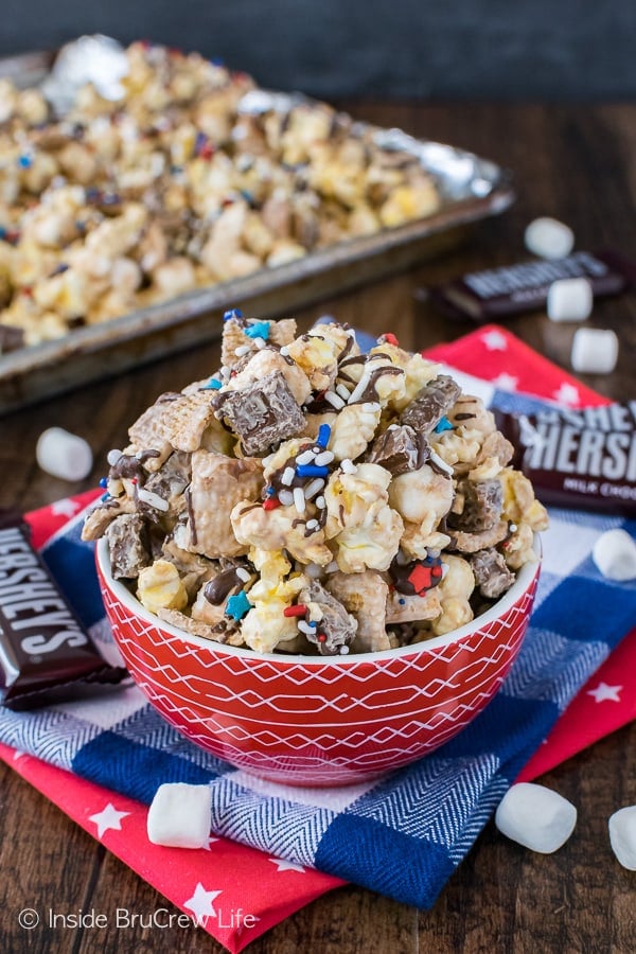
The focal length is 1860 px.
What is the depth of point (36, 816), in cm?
45.5
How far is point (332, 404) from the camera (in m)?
0.42
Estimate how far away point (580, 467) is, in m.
0.56
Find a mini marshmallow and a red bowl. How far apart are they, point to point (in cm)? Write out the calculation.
Mini marshmallow: pixel (535, 817), depth ≈ 43.7 cm
Red bowl: pixel (319, 689), depth ≈ 41.0 cm
Offset in the image plane ≈ 6.1 cm
Depth offset = 43.7 - 41.0 = 2.7 cm
Straight-line distance = √(offset in the image plane² + depth offset²) = √(6.1² + 2.7²) = 6.7 cm
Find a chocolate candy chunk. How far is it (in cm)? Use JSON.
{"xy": [262, 413], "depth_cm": 40.9}
